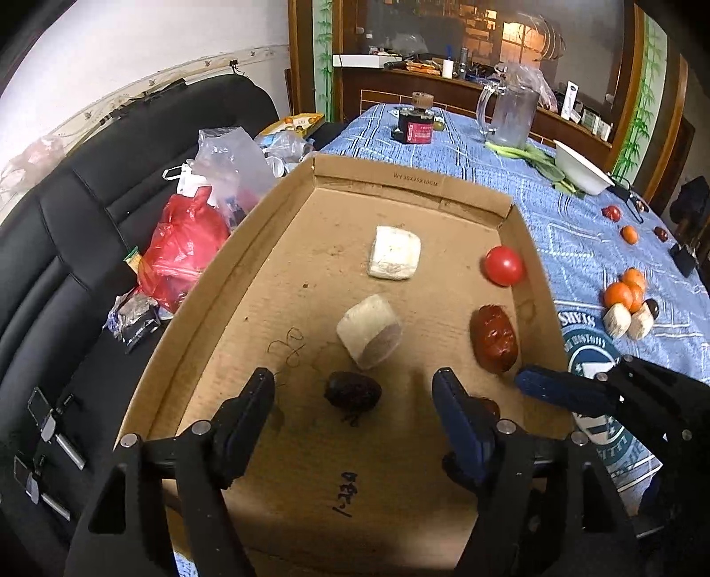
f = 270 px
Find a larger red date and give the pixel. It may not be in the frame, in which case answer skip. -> [493, 337]
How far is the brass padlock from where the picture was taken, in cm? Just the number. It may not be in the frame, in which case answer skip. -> skip
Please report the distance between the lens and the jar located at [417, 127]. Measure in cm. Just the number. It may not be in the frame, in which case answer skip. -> 35.1
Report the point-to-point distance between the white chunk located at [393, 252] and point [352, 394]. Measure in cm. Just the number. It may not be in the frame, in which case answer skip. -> 9.0
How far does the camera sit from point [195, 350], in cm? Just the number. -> 12.9
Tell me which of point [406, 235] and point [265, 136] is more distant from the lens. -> point [265, 136]
